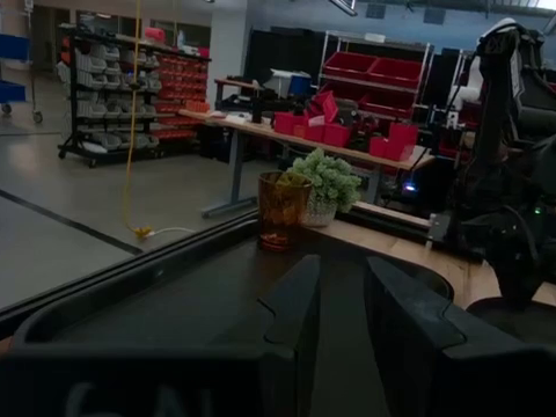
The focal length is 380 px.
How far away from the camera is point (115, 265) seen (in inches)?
18.14

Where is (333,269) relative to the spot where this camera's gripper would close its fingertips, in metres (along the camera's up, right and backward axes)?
(-0.074, 0.065, -0.465)

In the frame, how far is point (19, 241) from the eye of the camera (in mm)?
2443

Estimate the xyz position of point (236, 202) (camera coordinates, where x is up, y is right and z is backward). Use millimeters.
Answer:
(59, -372, -3555)

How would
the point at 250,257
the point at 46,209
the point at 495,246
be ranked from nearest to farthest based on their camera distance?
1. the point at 495,246
2. the point at 250,257
3. the point at 46,209

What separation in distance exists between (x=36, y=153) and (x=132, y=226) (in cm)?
226.3

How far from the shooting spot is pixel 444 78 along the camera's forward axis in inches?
178.71

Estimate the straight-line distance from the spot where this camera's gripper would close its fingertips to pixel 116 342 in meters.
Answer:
0.335

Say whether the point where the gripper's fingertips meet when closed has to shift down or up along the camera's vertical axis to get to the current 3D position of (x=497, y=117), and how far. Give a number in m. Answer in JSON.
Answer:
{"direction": "up", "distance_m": 0.181}

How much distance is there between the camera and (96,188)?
355.5cm

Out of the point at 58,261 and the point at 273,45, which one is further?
the point at 273,45

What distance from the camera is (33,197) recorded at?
314.5cm

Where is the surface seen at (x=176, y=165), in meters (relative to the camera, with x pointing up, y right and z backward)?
(0.531, -1.226, -4.737)

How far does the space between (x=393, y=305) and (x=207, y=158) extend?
535.5cm

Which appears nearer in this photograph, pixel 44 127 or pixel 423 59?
pixel 423 59

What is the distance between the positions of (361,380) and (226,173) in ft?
14.489

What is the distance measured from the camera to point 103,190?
3512 mm

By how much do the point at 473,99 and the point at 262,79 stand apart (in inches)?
157.63

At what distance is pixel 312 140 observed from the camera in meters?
2.528

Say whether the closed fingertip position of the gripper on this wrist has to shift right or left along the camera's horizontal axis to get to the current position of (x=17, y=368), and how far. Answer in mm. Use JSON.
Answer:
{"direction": "left", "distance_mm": 44}

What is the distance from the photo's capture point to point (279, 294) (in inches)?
3.13

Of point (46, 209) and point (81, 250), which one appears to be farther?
point (46, 209)

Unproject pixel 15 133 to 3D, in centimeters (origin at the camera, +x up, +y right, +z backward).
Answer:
(92.7, -324.1, -496.3)

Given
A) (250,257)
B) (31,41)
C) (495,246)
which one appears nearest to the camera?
(495,246)

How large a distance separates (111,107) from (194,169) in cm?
111.3

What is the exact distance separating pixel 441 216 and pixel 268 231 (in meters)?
0.376

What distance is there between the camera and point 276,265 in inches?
22.12
